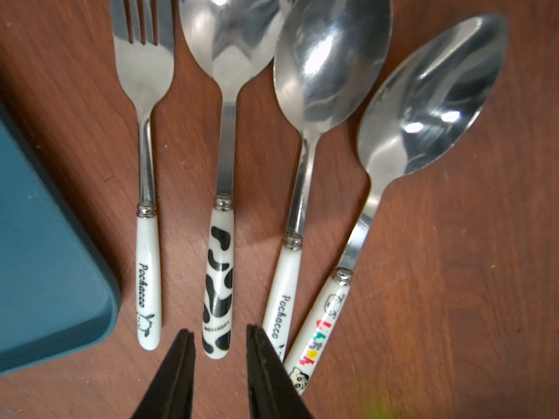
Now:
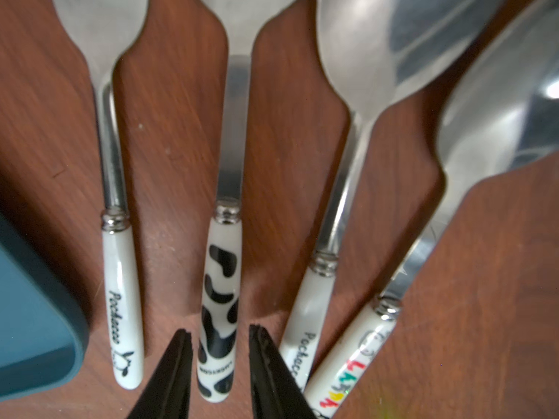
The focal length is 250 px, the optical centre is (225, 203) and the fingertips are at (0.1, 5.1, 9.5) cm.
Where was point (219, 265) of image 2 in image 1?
[218, 241]
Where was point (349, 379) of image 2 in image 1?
[320, 337]
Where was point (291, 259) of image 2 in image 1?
[271, 240]
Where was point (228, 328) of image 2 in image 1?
[225, 291]
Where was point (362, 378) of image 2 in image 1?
[333, 340]
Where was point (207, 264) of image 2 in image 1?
[210, 241]
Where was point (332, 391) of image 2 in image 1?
[308, 349]
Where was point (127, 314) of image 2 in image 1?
[151, 282]
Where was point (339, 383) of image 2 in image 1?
[313, 341]
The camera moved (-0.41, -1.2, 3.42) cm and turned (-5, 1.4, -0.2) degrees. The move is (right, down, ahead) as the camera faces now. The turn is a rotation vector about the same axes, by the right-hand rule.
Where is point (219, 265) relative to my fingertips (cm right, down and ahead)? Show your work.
In image 1: (218, 241)
Lens distortion: small
Corrected for the turn = (218, 241) rotated by (5, -1.4, 0.2) degrees = (212, 219)
Disparity in y = 219 − 265 = -46 px
Pixels from centre = 219 − 203 = 16 px
Depth = (focal length × move down − pixels from centre × move ahead) ÷ disparity = (250 × (-1.2) − 16 × 3.42) ÷ (-46) = (-300 − 54.72) ÷ (-46) = -354.72 ÷ (-46) = 7.7 cm
Right of the camera = (x − centre x) × depth ÷ focal length = (219 − 225) × 7.7 ÷ 250 = -0.2 cm
Down from the camera = (y − centre y) × depth ÷ focal length = (265 − 203) × 7.7 ÷ 250 = 1.9 cm
From the fingertips = (right, down, depth) − fingertips = (-0.2, 1.9, 7.7) − (0.1, 5.1, 9.5) = (-0.3, -3.2, -1.8) cm
Between the fingers? no
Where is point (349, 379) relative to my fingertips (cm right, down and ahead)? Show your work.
In image 1: (320, 337)
Lens distortion: small
Corrected for the turn = (320, 337) rotated by (5, -1.4, 0.2) degrees = (309, 309)
Disparity in y = 309 − 379 = -70 px
Pixels from centre = 309 − 203 = 106 px
Depth = (focal length × move down − pixels from centre × move ahead) ÷ disparity = (250 × (-1.2) − 106 × 3.42) ÷ (-70) = (-300 − 362.52) ÷ (-70) = -662.52 ÷ (-70) = 9.5 cm
Right of the camera ≈ 4.7 cm
Down from the camera ≈ 6.2 cm
From the fingertips = (right, down, depth) − fingertips = (4.7, 6.2, 9.5) − (0.1, 5.1, 9.5) = (4.6, 1.1, 0.0) cm
Between the fingers? maybe
